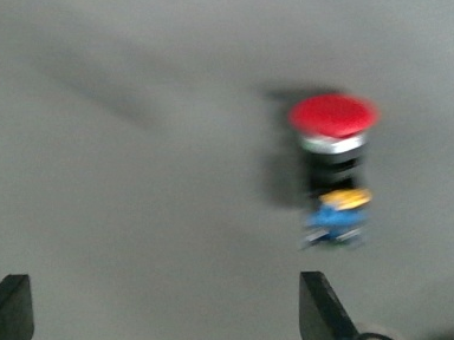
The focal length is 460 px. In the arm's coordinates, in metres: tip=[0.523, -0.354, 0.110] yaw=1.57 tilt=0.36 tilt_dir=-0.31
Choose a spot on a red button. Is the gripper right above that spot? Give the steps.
Red button: at (338, 116)
Spot straight below the gripper: (200, 154)
Offset right in the picture ~ 0.070 m
Offset up in the picture ~ 0.038 m
Picture right, in the arm's axes = (cos(yaw), sin(yaw)) = (cos(1.57), sin(1.57)) = (0.001, 1.000)
Picture up, in the arm's axes = (-sin(yaw), cos(yaw)) = (-1.000, 0.001)
Move = offset right * picture right + offset up * picture up = 0.070 * (0.001, 1.000) + 0.038 * (-1.000, 0.001) = (-0.038, 0.070) m
Goal = tip + move = (0.523, -0.354) + (-0.038, 0.070) = (0.485, -0.284) m
Length of the move = sqrt((-0.038)**2 + 0.070**2) = 0.080 m
Lined up (within 0.02 m)? 0.080 >= 0.02, so no
